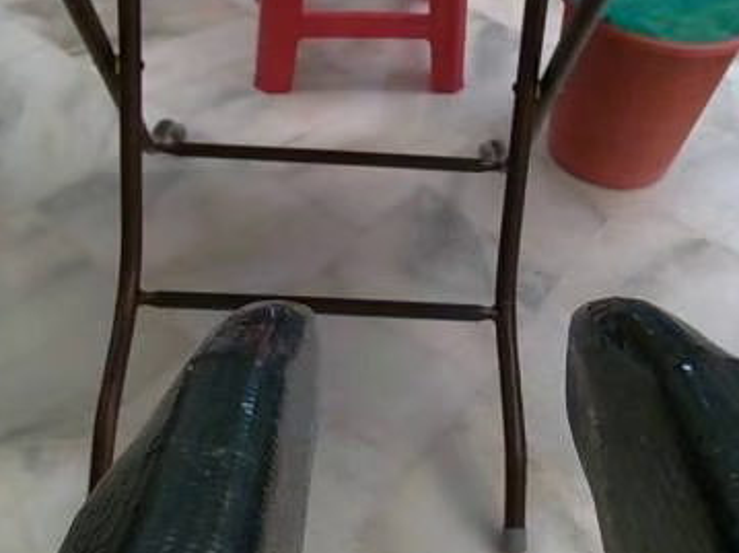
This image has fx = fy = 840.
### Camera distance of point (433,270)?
105.2 centimeters

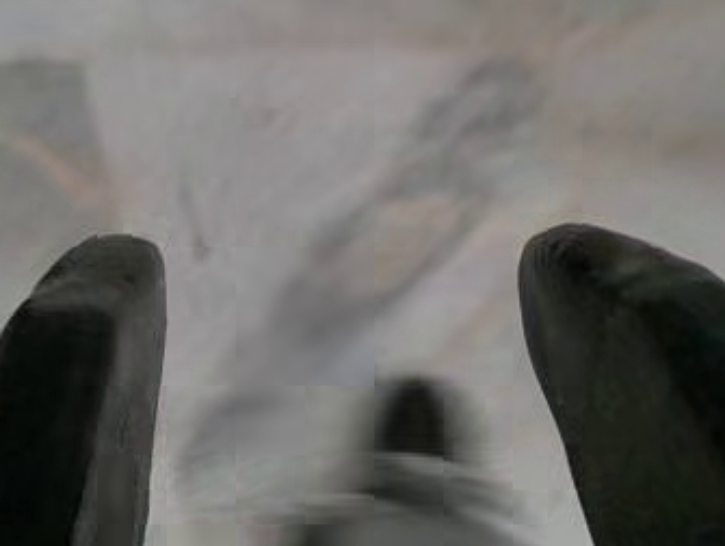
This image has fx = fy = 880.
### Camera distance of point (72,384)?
6.2 centimeters

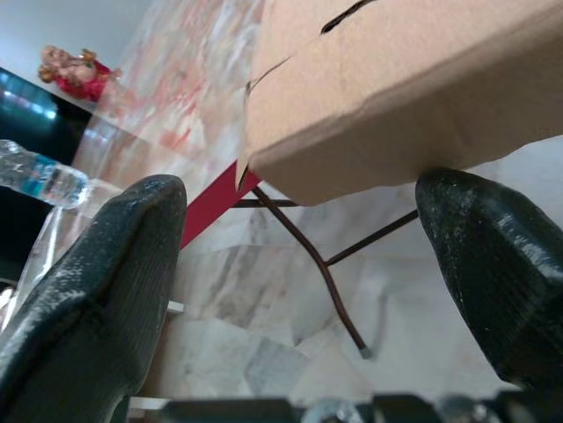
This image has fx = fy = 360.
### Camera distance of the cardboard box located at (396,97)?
7.2 centimeters

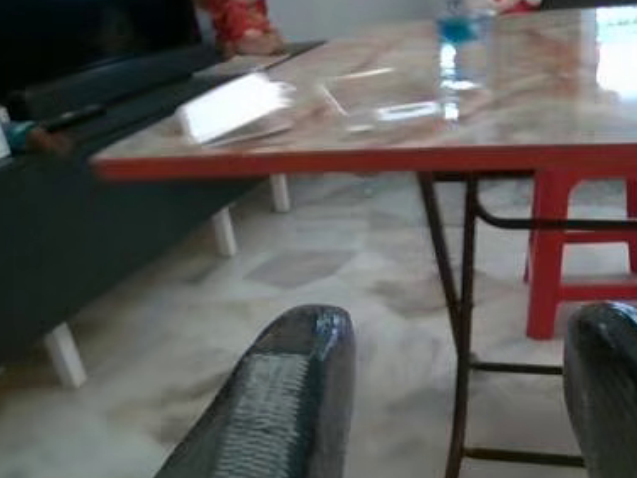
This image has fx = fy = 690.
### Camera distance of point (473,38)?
69.1 centimeters

